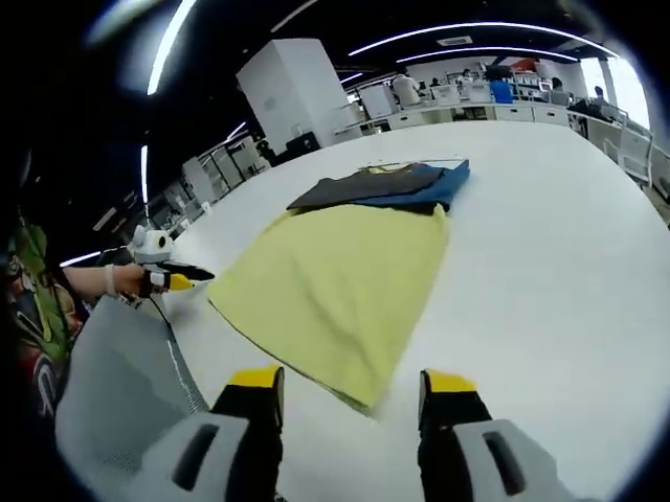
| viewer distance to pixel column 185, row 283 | 0.306 meters |
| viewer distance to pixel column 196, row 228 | 1.070 meters |
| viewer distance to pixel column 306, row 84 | 2.191 meters |
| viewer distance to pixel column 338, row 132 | 2.460 meters |
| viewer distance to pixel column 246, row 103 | 2.534 meters |
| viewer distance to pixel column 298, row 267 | 0.285 meters |
